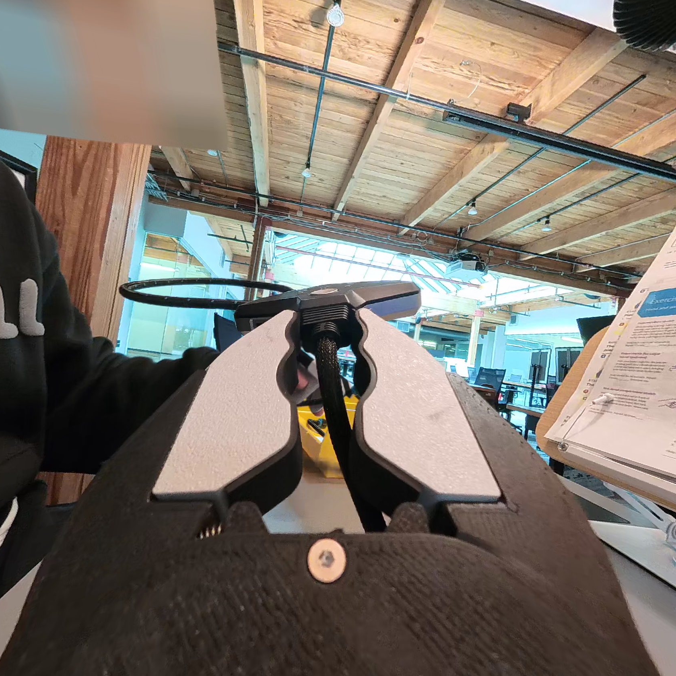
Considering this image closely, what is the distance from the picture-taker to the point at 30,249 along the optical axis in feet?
1.002

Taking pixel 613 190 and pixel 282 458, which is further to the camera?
pixel 613 190

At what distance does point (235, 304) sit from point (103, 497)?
0.535ft

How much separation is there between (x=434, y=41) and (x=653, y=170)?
237.6 centimetres

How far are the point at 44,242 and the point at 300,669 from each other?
1.545ft

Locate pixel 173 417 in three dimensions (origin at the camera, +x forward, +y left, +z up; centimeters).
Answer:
(7.8, 4.1, -1.9)

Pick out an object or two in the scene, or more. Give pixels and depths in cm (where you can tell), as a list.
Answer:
- black switch [328, 298]: 14.7 cm
- black cable [335, 400]

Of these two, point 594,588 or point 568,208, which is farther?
point 568,208

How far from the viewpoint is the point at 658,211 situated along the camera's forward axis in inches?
162.29

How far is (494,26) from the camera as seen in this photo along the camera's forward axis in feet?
7.885

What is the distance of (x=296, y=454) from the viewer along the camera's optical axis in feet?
0.247

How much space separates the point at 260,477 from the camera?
0.067 meters

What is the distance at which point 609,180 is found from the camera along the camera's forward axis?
4034 millimetres

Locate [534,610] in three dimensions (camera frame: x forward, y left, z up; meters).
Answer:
(0.047, -0.027, -0.038)

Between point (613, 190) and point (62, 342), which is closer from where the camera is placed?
point (62, 342)

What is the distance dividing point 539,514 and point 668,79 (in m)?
4.232

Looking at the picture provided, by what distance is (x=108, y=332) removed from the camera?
2.900ft

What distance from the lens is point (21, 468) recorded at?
29.5 cm
